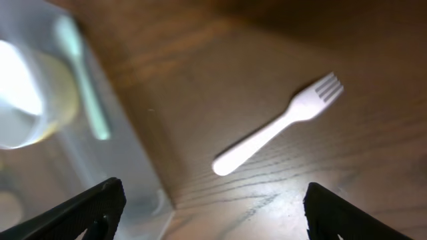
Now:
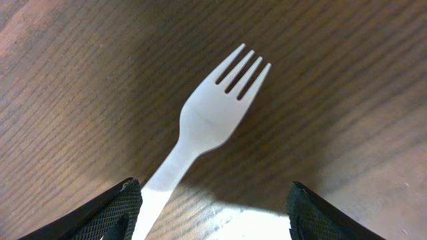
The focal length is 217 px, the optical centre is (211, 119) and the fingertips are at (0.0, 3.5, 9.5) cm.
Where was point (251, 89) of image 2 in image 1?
[331, 98]
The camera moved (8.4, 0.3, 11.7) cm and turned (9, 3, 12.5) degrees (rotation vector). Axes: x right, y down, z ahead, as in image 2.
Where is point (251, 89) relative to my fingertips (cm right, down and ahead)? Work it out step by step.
In image 1: (331, 98)
Lens distortion: small
Without the rotation = (331, 98) rotated by (-9, -3, -12.5) degrees = (312, 109)
Shift in x = 312 - 251 = 61 px
Pixels from centre = 312 - 211 = 101 px
Depth = (focal length × move right - pixels from centre × move ahead) / shift = (217 × 8.4 - 101 × 11.7) / 61 = (1822.8 - 1181.7) / 61 = 641.1 / 61 = 10.5 cm
Right of the camera = (x - centre x) × depth / focal length = (251 - 211) × 10.5 / 217 = 1.9 cm
Down from the camera = (y - centre y) × depth / focal length = (89 - 119) × 10.5 / 217 = -1.5 cm
From the fingertips = (right, down, depth) - fingertips = (1.9, -1.5, 10.5) - (0.0, 3.5, 9.5) = (1.9, -5.0, 1.0) cm
Between the fingers? no
